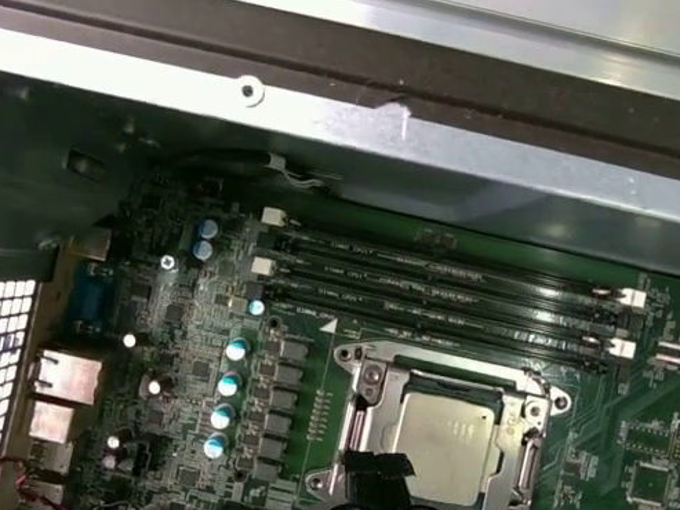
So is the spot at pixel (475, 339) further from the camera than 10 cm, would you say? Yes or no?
yes
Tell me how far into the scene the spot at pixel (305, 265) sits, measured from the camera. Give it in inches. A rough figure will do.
9 in
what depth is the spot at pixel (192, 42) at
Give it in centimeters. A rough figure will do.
8 cm
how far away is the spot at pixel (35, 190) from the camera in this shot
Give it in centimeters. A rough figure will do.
14 cm
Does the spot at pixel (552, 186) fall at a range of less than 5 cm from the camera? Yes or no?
no
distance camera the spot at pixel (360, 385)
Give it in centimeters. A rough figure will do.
23 cm
